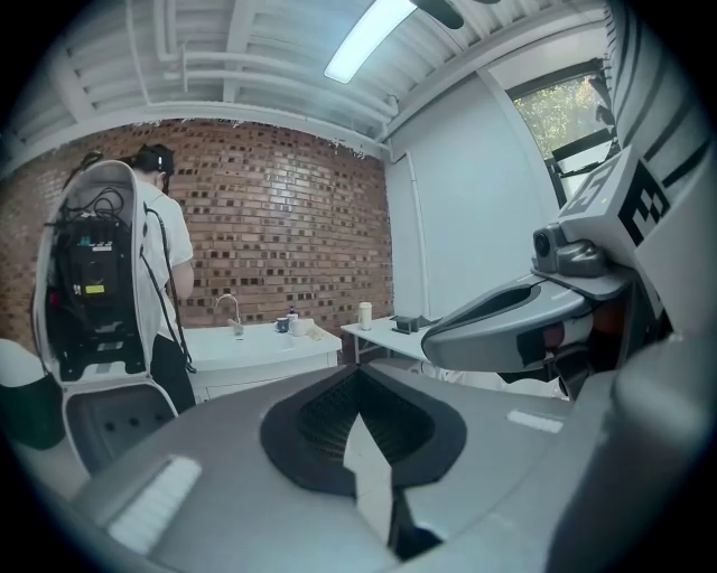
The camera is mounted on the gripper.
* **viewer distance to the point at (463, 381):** 0.90 meters
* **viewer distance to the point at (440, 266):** 1.23 meters
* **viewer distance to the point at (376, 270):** 1.58 meters
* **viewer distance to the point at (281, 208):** 1.11 meters
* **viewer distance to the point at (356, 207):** 1.46 meters
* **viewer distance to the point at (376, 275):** 1.58 meters
